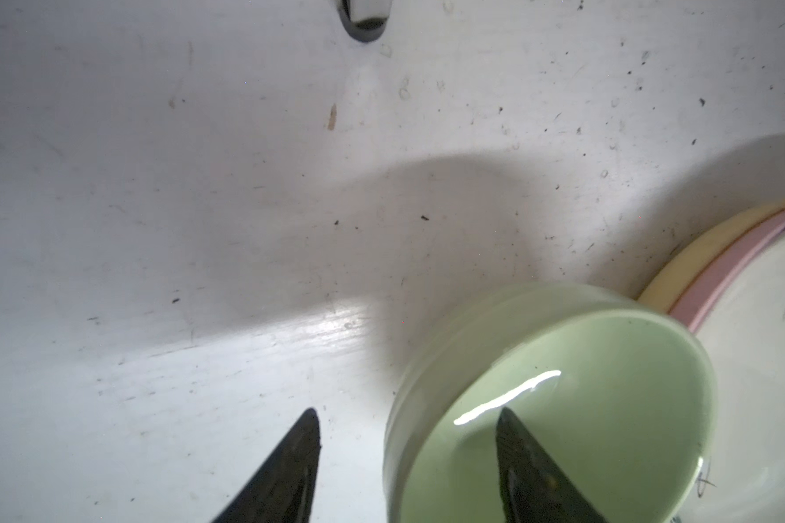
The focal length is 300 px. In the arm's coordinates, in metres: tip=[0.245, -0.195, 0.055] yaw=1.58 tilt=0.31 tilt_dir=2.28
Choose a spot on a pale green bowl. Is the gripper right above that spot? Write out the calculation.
Pale green bowl: pixel (635, 448)
Going straight down, the gripper lands at: (379, 340)
Error right in the image ≈ 0.096 m
Error up in the image ≈ -0.030 m
Image right, in the arm's axes = (cos(yaw), sin(yaw)) = (cos(1.58), sin(1.58)) = (-0.009, 1.000)
Image up, in the arm's axes = (-sin(yaw), cos(yaw)) = (-1.000, -0.009)
Move = error right × image right + error up × image up = 0.096 × (-0.009, 1.000) + (-0.030) × (-1.000, -0.009) = (0.029, 0.096) m
New position = tip + move = (0.245, -0.195) + (0.029, 0.096) = (0.274, -0.099) m
Length of the move = √(0.029² + 0.096²) = 0.100 m
Lined up (within 0.02 m)? 0.100 ≥ 0.02, so no
